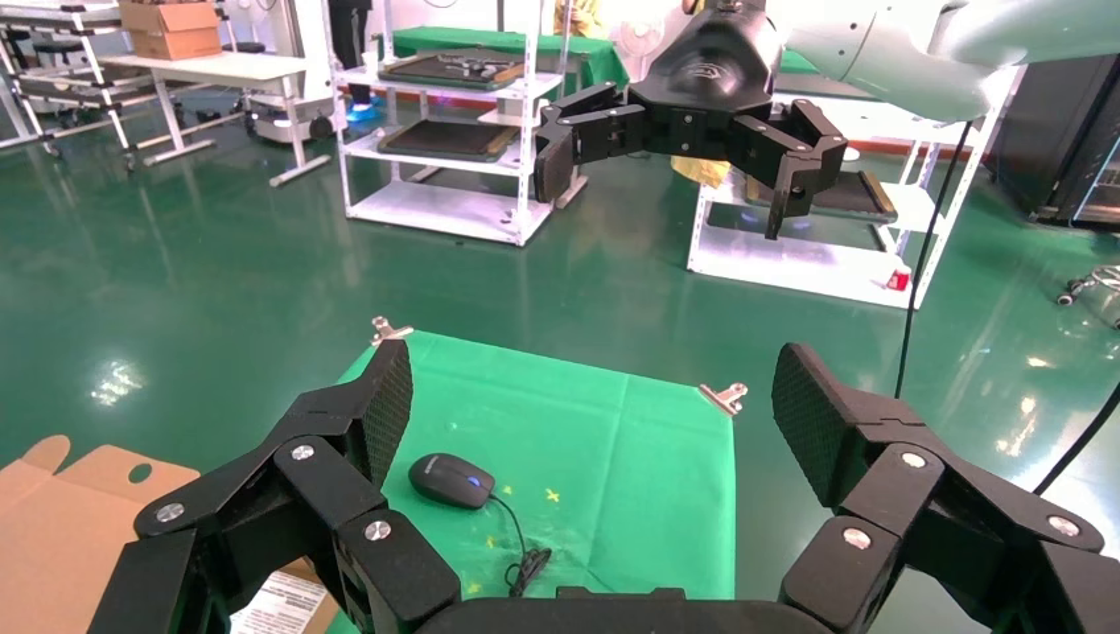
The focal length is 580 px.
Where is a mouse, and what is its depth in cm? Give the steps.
Pixel: (449, 481)
Edges: (412, 467), (490, 493)
Apparent size = √((490 - 412)² + (493 - 467)²) = 82 px
Physical size ≈ 9.5 cm
Distance = focal length · physical size / apparent size = 580 · 9.5 / 82 = 67.2 cm
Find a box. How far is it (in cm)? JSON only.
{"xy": [68, 509], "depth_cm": 63.6}
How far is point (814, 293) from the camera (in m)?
2.44
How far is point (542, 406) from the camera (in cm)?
83.4
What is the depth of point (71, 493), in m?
0.66
